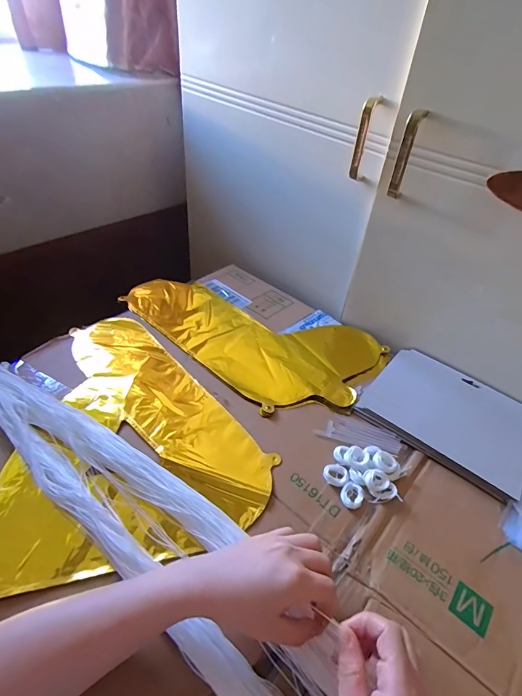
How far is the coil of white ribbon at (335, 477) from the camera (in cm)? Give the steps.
Endpoints: (322, 475), (348, 475)
Real size ≈ 2.9 cm
Size in the image = 348 − 322 = 26 px
Focal length ≈ 390 px
Depth = focal length × real size ÷ size in the image = 390 × 2.9 ÷ 26 = 43.5 cm
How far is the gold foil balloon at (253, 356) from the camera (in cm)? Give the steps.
Endpoints: (124, 296), (379, 368)
Real size ≈ 42.6 cm
Size in the image = √((379 − 124)² + (368 − 296)²) = 265 px
Depth = focal length × real size ÷ size in the image = 390 × 42.6 ÷ 265 = 62.7 cm
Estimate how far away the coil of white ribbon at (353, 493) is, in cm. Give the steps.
Endpoints: (351, 481), (351, 510)
Real size ≈ 3.1 cm
Size in the image = 510 − 481 = 29 px
Depth = focal length × real size ÷ size in the image = 390 × 3.1 ÷ 29 = 41.7 cm
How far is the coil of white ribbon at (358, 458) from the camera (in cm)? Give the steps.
Endpoints: (344, 458), (369, 458)
Real size ≈ 3.0 cm
Size in the image = 369 − 344 = 25 px
Depth = focal length × real size ÷ size in the image = 390 × 3.0 ÷ 25 = 46.8 cm
